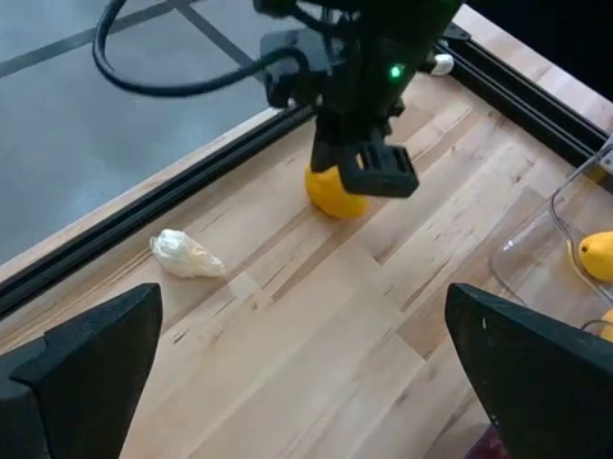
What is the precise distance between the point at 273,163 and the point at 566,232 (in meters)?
0.36

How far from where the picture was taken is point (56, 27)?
5.529 feet

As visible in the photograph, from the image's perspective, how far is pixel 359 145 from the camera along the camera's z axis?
29.8 cm

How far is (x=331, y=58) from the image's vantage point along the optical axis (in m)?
0.28

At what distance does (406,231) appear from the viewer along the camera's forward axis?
0.46 meters

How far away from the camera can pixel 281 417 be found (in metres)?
0.34

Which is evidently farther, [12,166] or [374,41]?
[12,166]

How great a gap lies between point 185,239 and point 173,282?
0.146 ft

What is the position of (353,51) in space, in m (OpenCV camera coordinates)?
(0.030, -0.118, 0.278)

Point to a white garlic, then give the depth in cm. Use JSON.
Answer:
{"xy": [188, 256], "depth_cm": 35.5}

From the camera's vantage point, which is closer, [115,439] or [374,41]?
[115,439]

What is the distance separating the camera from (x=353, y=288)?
41.2 centimetres

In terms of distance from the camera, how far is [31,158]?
1357mm

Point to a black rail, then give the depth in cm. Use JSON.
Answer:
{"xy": [184, 185], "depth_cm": 40.9}

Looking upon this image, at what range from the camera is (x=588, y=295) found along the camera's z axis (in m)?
0.48

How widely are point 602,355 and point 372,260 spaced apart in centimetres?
36.3

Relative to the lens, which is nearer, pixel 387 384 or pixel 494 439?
pixel 494 439

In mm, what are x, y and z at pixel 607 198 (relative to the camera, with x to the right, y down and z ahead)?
(385, -40, 562)

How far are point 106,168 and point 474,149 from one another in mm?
1263
